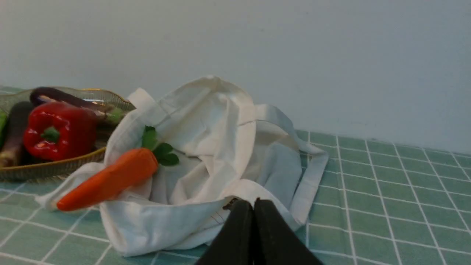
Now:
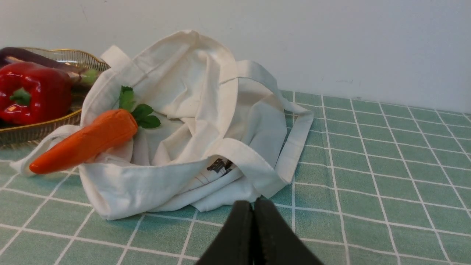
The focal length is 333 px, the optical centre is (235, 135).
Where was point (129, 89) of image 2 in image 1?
[152, 129]
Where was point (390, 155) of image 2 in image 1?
[405, 198]
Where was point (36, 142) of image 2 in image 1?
[61, 177]
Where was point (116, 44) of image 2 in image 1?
[142, 86]
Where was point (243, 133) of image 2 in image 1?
[259, 173]
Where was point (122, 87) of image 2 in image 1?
[145, 127]
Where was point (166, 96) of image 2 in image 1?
[185, 135]
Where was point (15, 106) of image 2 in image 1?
[44, 142]
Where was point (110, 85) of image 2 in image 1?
[134, 125]
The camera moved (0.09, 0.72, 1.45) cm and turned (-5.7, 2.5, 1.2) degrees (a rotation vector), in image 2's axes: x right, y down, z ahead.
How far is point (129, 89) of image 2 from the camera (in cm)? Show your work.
In image 1: (152, 129)
Lens distortion: small
With the camera's turn undone = (152, 129) rotated by (5.7, -2.5, -1.2) degrees = (135, 97)
Shift in y = 97 - 89 = 8 px, too small to triangulate
Estimated depth ~ 39.9 cm
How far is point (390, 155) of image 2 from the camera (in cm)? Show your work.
In image 1: (405, 198)
Lens distortion: small
With the camera's turn undone = (405, 198) rotated by (5.7, -2.5, -1.2) degrees = (386, 160)
Shift in y = 160 - 155 = 5 px, too small to triangulate
Estimated depth ~ 44.9 cm
